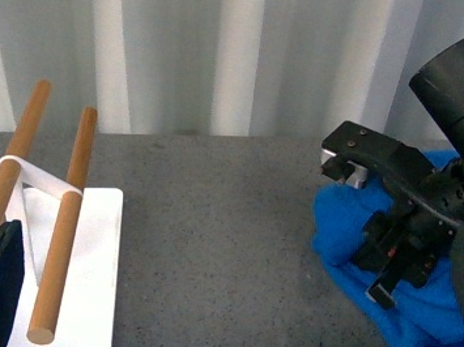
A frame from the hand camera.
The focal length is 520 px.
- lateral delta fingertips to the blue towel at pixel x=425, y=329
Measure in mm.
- Right: 153 mm
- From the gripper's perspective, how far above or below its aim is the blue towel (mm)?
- Down: 219 mm
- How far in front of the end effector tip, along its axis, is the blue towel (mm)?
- 159 mm
